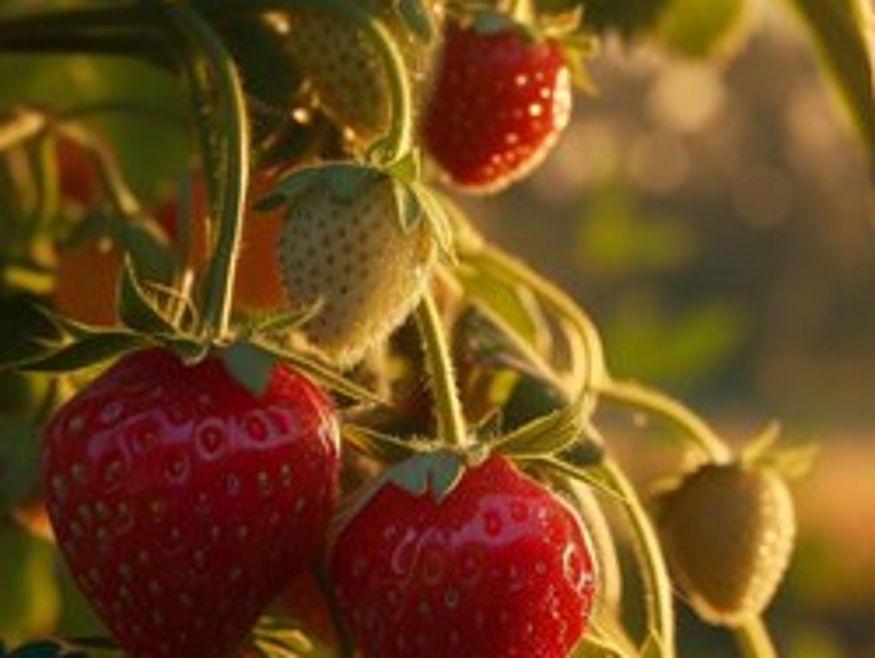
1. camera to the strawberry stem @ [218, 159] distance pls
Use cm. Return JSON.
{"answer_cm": 57}
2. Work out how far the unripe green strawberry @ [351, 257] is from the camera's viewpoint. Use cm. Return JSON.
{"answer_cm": 57}
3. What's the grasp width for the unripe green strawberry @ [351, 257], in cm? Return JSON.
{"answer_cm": 2}
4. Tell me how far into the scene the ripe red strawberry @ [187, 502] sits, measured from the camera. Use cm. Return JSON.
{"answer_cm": 57}
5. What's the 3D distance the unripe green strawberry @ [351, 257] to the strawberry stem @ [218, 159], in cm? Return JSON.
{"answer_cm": 2}
